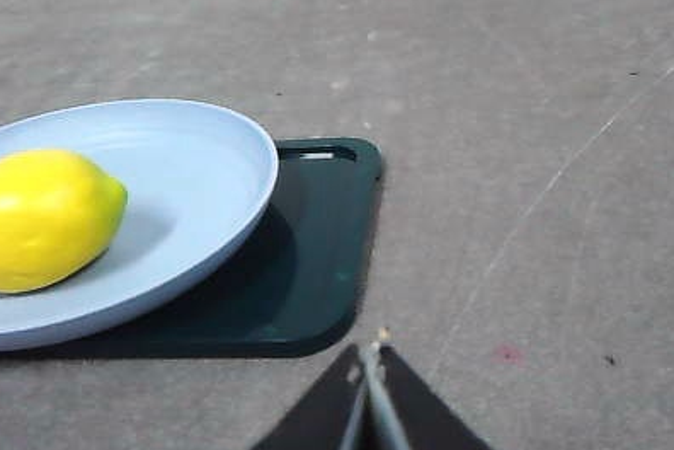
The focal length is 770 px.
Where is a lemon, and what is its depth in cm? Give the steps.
Position in the image: (22, 222)
Opposite edges: (0, 159), (60, 280)
Apparent size = √((60 - 0)² + (280 - 159)²) = 135 px
Physical size ≈ 5.7 cm
Depth = focal length × physical size / apparent size = 770 × 5.7 / 135 = 32.5 cm
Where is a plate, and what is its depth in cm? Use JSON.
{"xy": [196, 166], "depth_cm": 40.2}
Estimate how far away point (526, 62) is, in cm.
50.4
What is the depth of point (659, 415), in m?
0.26
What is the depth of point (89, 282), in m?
0.34
